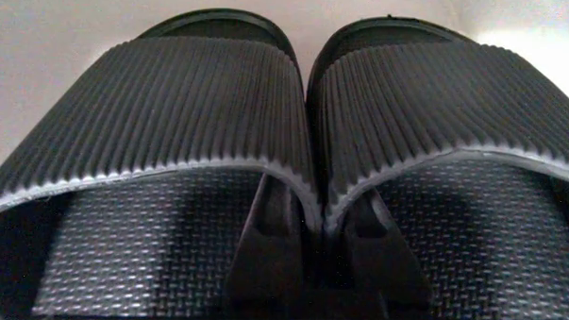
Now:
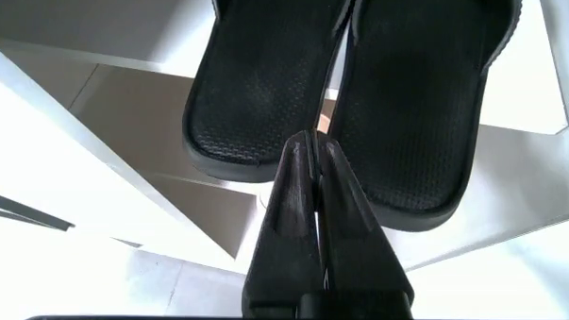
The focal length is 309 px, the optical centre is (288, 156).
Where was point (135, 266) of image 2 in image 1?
out of view
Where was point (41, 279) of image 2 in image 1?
out of view
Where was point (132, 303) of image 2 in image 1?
out of view
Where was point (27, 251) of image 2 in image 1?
out of view
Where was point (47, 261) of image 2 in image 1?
out of view
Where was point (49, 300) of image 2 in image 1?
out of view
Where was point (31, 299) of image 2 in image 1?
out of view
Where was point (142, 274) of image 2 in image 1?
out of view
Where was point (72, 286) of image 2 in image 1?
out of view
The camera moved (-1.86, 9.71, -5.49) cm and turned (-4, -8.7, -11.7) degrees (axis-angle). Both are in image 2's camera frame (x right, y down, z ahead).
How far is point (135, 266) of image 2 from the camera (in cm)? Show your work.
In image 1: out of view, so can't triangulate
Depth by eye ≈ 76.4 cm
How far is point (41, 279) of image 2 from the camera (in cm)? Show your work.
In image 1: out of view, so can't triangulate
Depth by eye ≈ 76.9 cm
